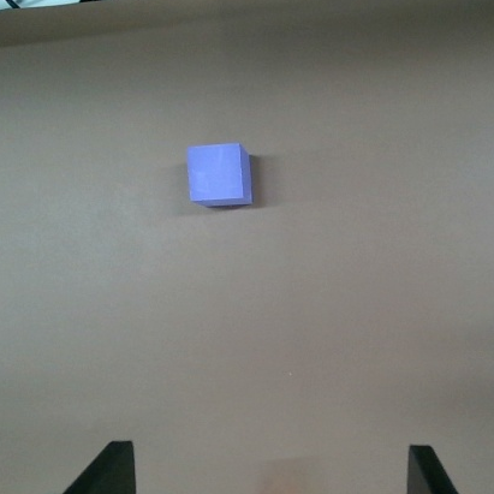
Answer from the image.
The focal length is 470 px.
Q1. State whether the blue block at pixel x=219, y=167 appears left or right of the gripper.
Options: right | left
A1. left

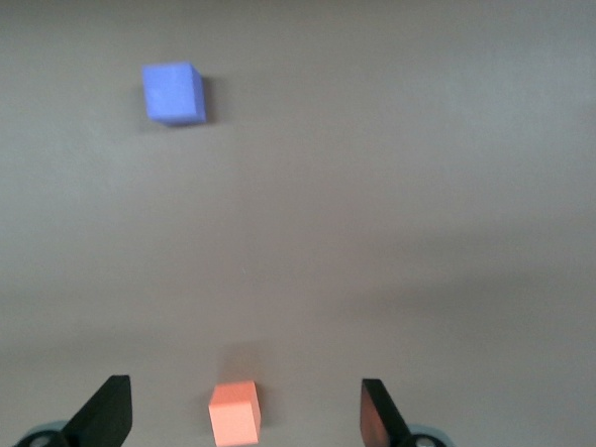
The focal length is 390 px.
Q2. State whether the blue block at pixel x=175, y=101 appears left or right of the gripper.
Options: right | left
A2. left

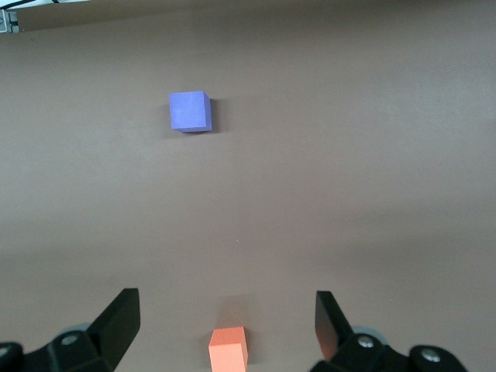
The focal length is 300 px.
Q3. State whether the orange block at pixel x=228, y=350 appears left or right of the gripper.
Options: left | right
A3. left

